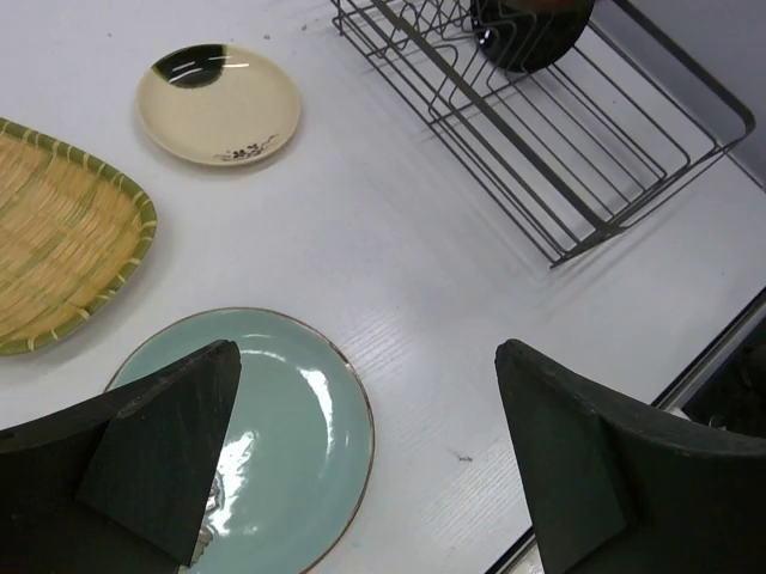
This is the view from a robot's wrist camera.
**Does dragging the yellow ribbed plate at (78, 221) rightward take it away from the middle of the image?**
no

**Does hugging the right side of the frame give less or more clearance from the rack at (581, 144) than hugging the left side?**
less

**If the yellow ribbed plate at (78, 221) were pushed sideways toward the image's middle, would it go right or left?**
right

